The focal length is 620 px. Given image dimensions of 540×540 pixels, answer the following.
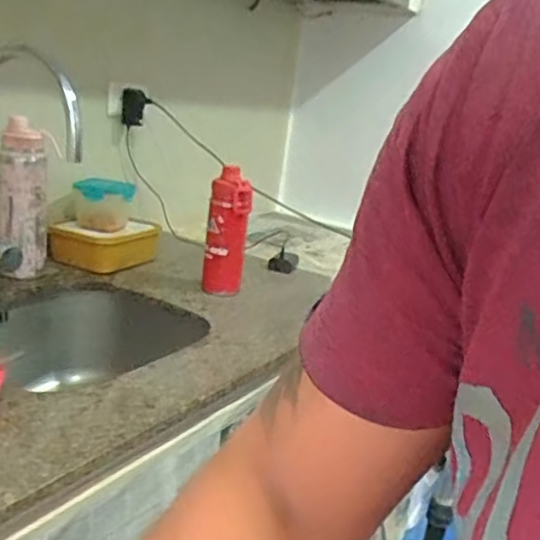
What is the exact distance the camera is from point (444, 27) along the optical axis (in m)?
1.734

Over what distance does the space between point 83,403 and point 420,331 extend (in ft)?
1.790

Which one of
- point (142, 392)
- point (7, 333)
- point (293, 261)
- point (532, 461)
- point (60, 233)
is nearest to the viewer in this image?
point (532, 461)

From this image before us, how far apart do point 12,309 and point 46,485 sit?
1.743 feet

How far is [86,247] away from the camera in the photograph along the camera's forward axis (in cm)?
113.7

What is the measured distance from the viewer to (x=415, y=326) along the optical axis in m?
0.243

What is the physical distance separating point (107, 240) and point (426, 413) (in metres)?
0.973

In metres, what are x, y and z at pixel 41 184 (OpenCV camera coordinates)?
(-0.389, -0.144, 1.054)

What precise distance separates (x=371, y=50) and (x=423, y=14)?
155 mm

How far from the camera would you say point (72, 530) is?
621mm

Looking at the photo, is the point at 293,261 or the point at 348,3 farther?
the point at 348,3

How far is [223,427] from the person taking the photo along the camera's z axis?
83.7cm

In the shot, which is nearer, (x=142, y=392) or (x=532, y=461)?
(x=532, y=461)

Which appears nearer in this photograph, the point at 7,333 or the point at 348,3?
the point at 7,333

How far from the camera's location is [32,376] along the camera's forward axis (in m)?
1.073

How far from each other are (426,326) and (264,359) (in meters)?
0.646

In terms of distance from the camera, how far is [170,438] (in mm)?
731

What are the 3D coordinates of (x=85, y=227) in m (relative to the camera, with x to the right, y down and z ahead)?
(-0.352, -0.081, 1.180)

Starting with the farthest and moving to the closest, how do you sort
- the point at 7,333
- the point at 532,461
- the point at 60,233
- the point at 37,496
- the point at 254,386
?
the point at 60,233
the point at 7,333
the point at 254,386
the point at 37,496
the point at 532,461

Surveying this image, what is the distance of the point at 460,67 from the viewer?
0.770 ft

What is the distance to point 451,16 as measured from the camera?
1.734 metres

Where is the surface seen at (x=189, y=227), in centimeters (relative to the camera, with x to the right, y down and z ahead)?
(-19.6, -10.3, 152.0)

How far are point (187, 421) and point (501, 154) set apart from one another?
23.97 inches
